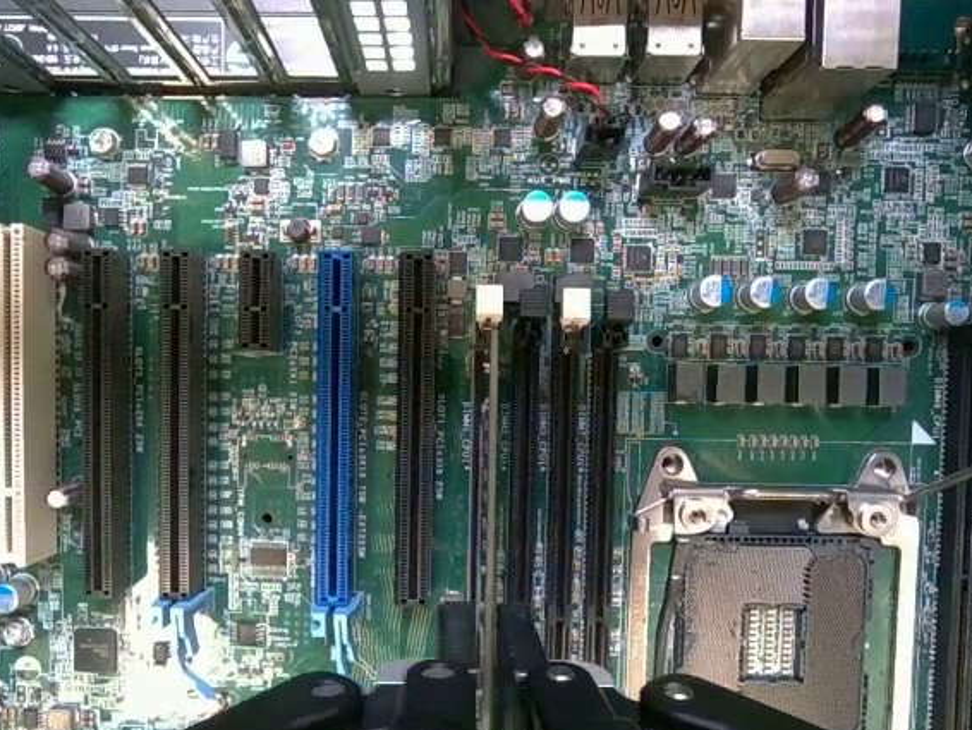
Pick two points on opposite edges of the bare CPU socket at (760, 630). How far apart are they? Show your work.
Actual size ≈ 5.0 cm
Edges: (676, 625), (865, 638)
Apparent size = sqrt((865 - 676)^2 + (638 - 625)^2) = 189 px
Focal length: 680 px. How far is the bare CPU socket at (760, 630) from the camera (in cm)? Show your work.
Distance from the camera = focal length * actual size / apparent size = 680 * 5.0 / 189 = 18.0 cm
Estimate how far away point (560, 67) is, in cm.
17.1
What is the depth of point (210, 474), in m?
0.181
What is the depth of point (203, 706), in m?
0.184
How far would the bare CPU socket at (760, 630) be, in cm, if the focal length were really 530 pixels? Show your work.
Distance from the camera = focal length * actual size / apparent size = 530 * 5.0 / 189 = 14.0 cm
